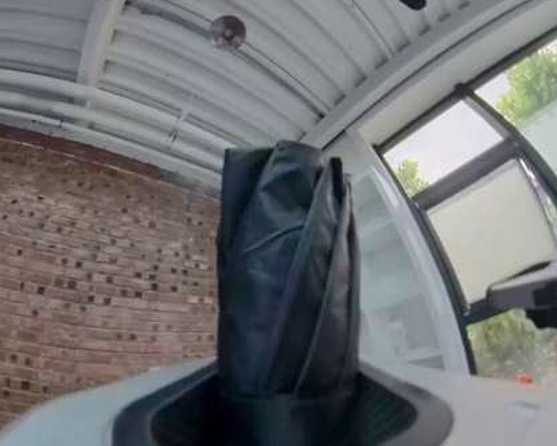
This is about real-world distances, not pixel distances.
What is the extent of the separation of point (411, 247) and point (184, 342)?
3.927 feet

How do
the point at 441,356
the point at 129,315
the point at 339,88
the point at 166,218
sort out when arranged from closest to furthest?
the point at 441,356
the point at 129,315
the point at 166,218
the point at 339,88

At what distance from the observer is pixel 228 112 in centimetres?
156.4

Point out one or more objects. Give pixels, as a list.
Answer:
- strap (288, 422)

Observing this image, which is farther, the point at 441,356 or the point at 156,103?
the point at 156,103

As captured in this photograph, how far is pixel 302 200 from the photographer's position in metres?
0.081

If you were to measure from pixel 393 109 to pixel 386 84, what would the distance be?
0.197 metres

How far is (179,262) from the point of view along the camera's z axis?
1.165 m

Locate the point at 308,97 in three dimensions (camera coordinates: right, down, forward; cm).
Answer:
(24.3, -101.7, 154.6)

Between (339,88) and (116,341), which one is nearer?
(116,341)

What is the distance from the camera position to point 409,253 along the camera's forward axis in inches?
28.35

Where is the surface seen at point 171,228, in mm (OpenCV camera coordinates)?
(-706, 20, 1250)

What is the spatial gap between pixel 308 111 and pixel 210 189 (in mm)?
1068

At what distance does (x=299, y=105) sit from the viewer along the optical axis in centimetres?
162.2

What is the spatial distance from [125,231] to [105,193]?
0.988 feet

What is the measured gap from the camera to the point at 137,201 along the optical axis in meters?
1.181

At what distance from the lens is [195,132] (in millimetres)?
1266

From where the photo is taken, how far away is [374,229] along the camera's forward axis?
2.911 feet
